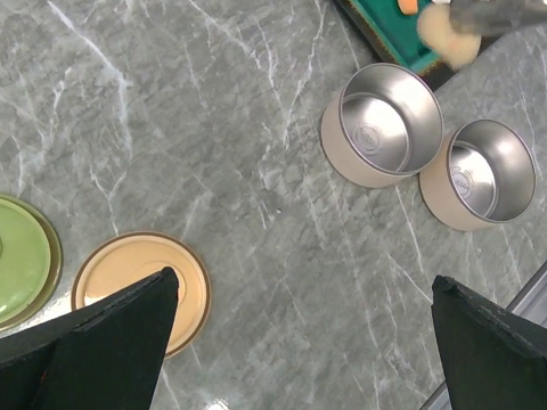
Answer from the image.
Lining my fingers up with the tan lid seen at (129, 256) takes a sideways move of 0.162 m to the left.
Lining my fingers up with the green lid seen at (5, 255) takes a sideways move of 0.248 m to the left.
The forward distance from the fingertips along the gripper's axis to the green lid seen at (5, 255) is 0.124 m.
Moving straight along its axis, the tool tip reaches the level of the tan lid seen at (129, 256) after 0.144 m.
